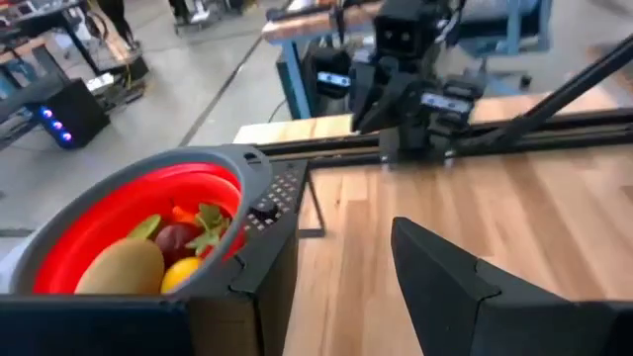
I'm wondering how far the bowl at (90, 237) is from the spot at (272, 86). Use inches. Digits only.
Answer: 110.9
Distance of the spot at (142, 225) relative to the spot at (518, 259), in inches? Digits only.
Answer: 17.4
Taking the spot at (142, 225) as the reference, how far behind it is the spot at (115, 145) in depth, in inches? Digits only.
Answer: 95.6
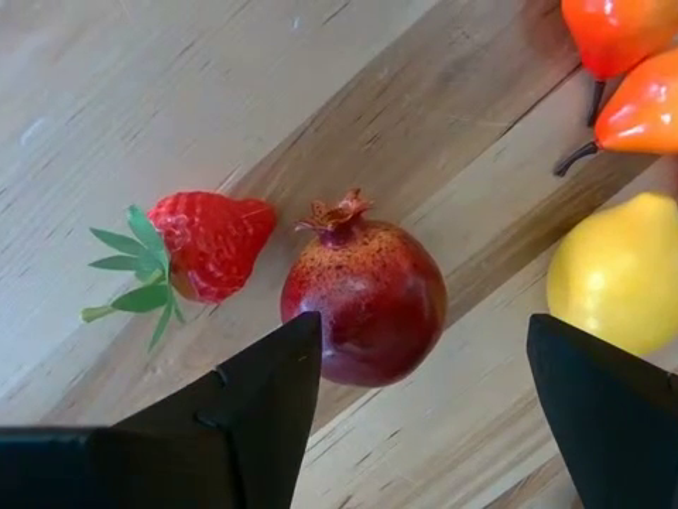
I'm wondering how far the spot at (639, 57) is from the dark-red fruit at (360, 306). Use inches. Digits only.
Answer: 4.1
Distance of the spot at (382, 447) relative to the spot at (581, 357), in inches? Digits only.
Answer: 5.0
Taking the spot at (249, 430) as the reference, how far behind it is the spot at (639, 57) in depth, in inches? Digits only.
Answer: 2.2
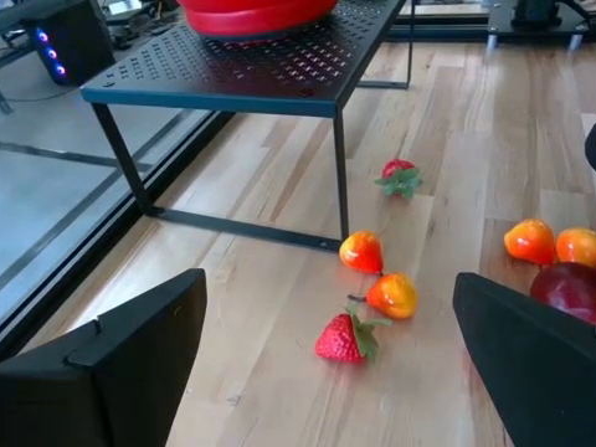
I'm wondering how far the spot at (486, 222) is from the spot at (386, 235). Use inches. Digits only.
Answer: 3.4
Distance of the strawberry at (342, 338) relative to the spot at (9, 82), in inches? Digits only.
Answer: 153.5
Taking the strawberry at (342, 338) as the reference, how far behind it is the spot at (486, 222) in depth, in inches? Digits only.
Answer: 3.5
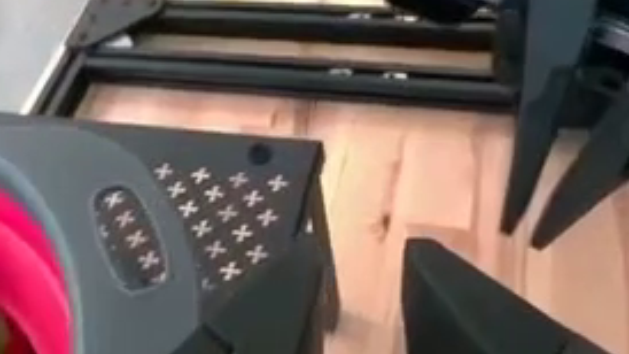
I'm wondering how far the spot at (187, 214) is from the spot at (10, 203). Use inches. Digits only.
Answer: 3.2
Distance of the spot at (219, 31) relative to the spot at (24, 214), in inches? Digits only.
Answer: 14.0
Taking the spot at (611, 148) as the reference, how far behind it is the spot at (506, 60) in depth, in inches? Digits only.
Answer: 2.0
